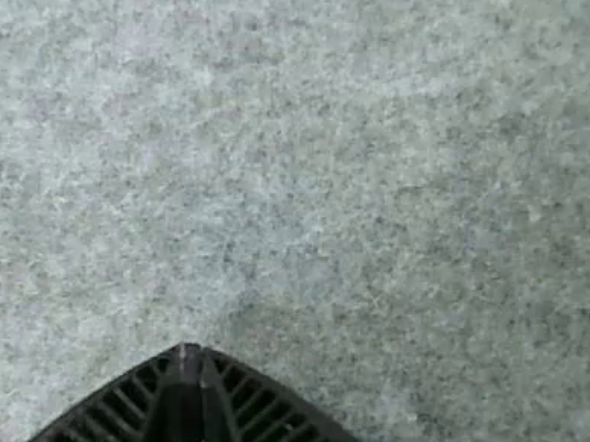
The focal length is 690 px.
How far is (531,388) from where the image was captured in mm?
133

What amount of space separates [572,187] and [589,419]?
0.043 metres

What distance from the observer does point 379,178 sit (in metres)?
0.139

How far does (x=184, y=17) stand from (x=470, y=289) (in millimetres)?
81

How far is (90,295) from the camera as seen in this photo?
141 mm

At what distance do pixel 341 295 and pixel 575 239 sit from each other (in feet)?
0.146

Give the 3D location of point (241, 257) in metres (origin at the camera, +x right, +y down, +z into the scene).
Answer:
(-0.011, 0.007, 0.140)

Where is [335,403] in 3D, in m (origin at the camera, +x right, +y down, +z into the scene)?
(0.008, 0.035, 0.135)

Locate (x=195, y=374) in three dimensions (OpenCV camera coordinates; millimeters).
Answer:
(-17, 26, 118)

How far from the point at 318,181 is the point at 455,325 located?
3.8 centimetres

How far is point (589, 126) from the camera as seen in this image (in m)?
0.137

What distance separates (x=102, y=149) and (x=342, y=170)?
51 mm

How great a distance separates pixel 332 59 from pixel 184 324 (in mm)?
62

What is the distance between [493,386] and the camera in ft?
0.437

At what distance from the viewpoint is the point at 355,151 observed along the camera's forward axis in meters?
0.141

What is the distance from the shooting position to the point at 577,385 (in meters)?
0.132

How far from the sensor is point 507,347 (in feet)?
0.439

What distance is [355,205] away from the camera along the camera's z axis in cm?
13.9
